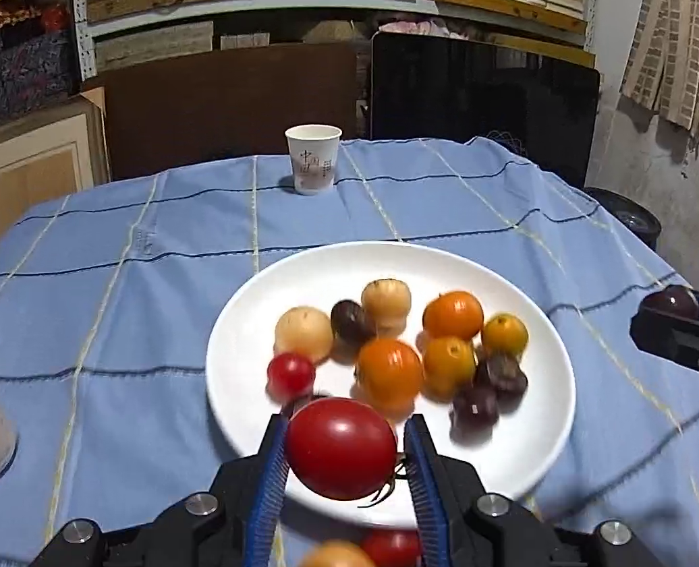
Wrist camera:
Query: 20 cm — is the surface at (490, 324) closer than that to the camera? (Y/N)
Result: N
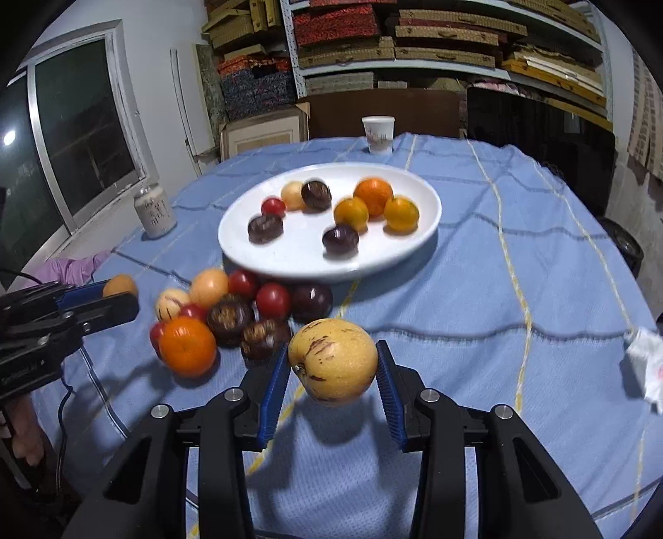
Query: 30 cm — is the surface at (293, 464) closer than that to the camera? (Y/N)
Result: Y
